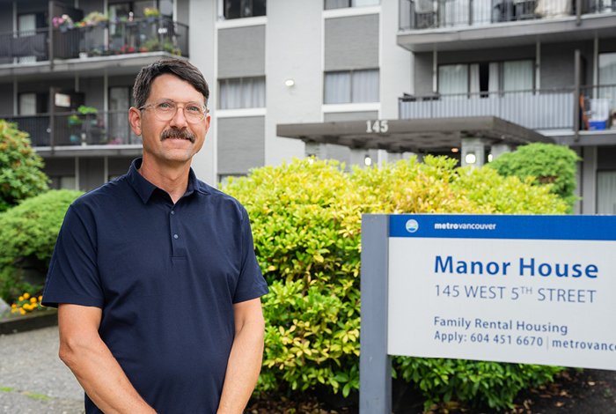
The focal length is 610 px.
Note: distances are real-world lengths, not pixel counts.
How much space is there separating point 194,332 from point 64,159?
25.5m

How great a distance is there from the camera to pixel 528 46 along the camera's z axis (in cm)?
1884

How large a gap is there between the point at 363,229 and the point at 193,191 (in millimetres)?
1360

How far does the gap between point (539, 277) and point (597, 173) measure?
1708 cm

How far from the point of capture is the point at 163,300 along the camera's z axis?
204 cm

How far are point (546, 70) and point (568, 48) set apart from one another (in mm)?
894

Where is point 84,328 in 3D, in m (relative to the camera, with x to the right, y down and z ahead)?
(-0.71, 0.39, 1.95)

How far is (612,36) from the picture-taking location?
18016 millimetres

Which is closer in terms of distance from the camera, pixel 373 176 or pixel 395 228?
pixel 395 228

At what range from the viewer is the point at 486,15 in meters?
18.9

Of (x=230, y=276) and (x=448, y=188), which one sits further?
(x=448, y=188)

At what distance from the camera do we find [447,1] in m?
18.9

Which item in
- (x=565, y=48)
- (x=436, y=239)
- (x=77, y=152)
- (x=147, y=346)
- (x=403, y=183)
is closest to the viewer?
(x=147, y=346)

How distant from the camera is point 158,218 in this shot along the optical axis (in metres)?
2.12

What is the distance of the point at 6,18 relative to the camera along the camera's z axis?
26.2m

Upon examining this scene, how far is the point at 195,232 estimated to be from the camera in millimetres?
2152

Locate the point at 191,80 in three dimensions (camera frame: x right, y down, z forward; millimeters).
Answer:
(-421, -456, 2205)

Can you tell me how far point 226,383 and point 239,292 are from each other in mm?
333

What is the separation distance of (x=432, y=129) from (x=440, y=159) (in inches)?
286

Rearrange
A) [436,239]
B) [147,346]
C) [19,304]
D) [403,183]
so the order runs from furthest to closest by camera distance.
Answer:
1. [19,304]
2. [403,183]
3. [436,239]
4. [147,346]

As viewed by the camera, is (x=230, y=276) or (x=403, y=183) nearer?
(x=230, y=276)

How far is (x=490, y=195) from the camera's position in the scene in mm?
5617

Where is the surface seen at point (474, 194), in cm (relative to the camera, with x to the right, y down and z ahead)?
(156, -12, 571)
